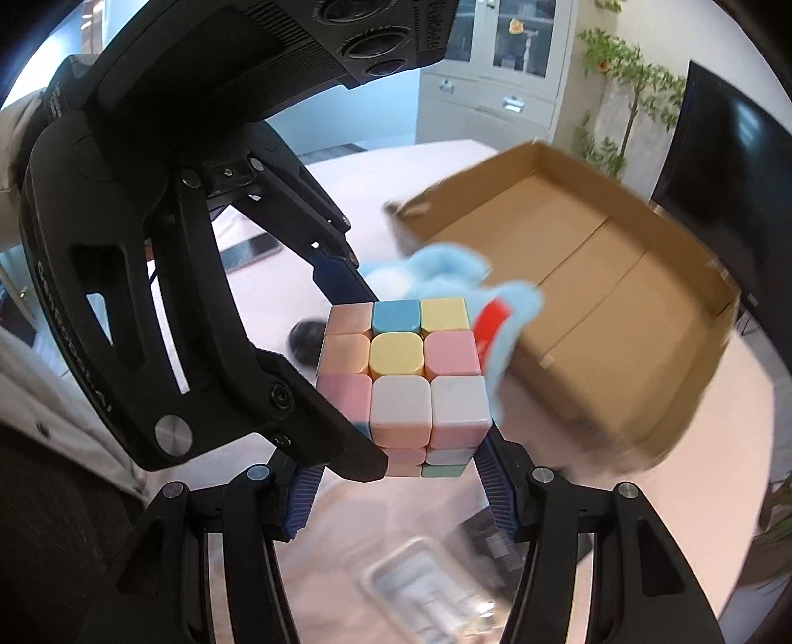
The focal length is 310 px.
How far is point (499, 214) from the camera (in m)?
0.432
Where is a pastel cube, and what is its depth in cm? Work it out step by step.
Pixel: (400, 421)
Opposite edges: (370, 411), (431, 411)
Size in pixels = 431 − 370 = 61 px
Real size ≈ 2.0 cm
Depth = focal length × real size ÷ size in pixels = 310 × 2.0 ÷ 61 = 10.2 cm
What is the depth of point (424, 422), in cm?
9.4
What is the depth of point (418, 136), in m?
1.401
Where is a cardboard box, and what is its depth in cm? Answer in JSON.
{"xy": [625, 343], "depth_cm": 30.2}
